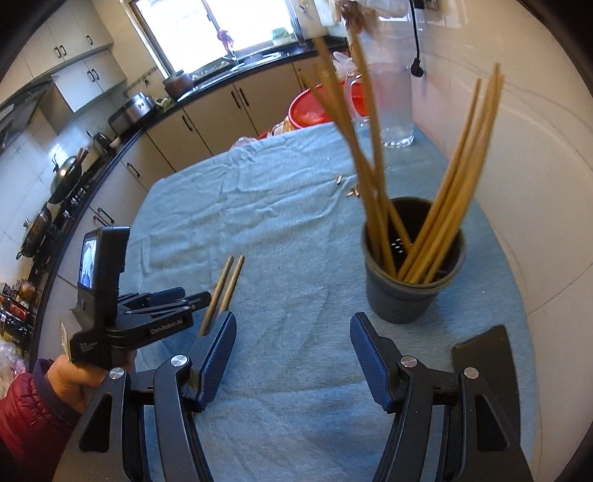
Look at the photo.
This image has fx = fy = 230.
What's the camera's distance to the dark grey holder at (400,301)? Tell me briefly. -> Looking through the camera, the dark grey holder at (400,301) is about 15.9 cm away.
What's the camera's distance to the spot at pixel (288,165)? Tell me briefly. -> Looking through the camera, the spot at pixel (288,165) is about 39.7 cm away.
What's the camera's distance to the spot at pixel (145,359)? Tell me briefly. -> Looking through the camera, the spot at pixel (145,359) is about 26.6 cm away.
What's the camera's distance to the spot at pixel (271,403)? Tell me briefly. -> Looking through the camera, the spot at pixel (271,403) is about 19.9 cm away.
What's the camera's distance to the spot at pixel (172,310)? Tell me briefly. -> Looking through the camera, the spot at pixel (172,310) is about 18.8 cm away.
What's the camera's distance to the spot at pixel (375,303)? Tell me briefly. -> Looking through the camera, the spot at pixel (375,303) is about 20.2 cm away.
